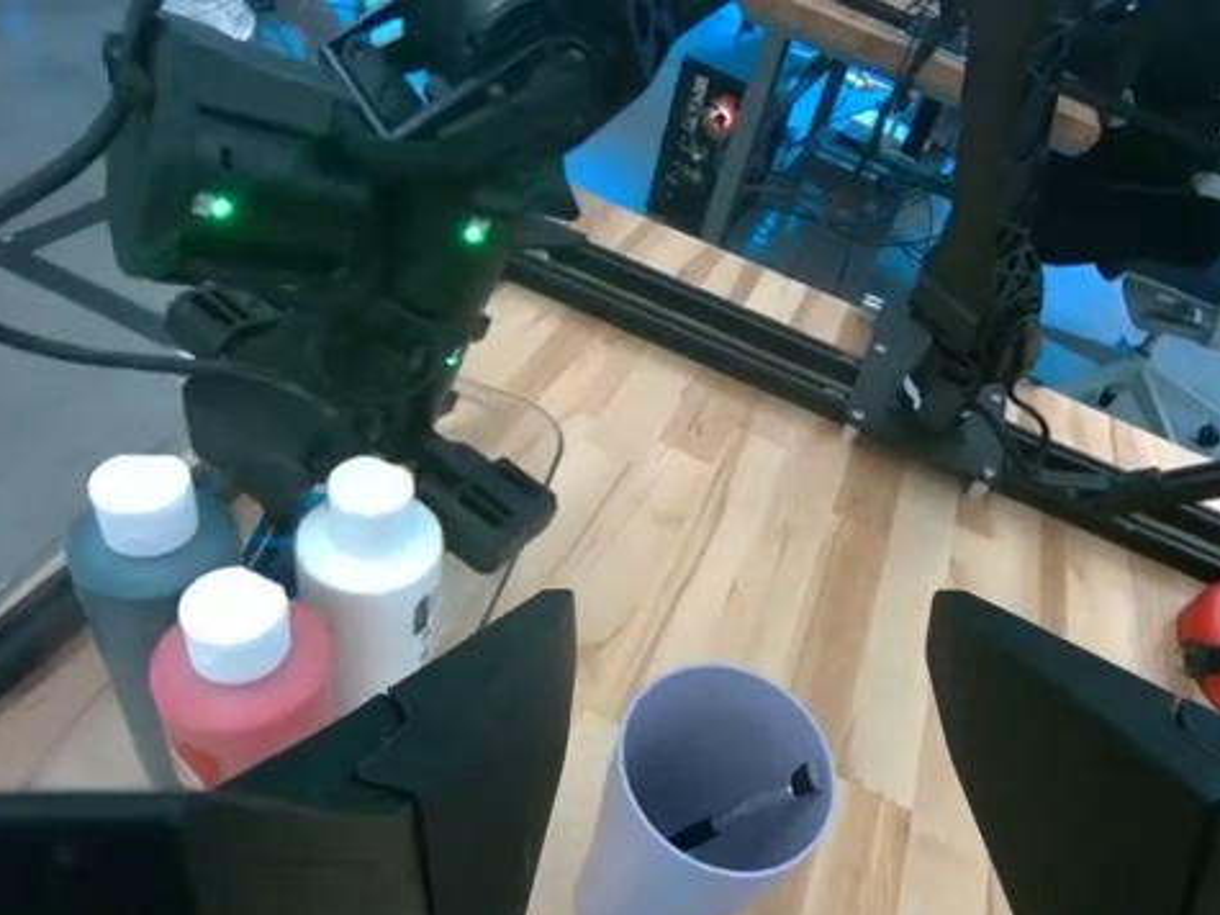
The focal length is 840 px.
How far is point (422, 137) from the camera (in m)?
0.262
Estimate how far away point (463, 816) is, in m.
0.065
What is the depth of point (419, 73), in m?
0.280
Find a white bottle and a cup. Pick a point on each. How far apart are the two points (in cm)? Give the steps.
White bottle: pixel (371, 535), depth ≈ 27.6 cm
Cup: pixel (720, 733), depth ≈ 32.0 cm
Difference across the image ≈ 14.2 cm
Depth difference = 32.0 - 27.6 = 4.4 cm
Total distance = √(difference across the image² + depth difference²) = √(14.2² + 4.4²) = 14.9 cm
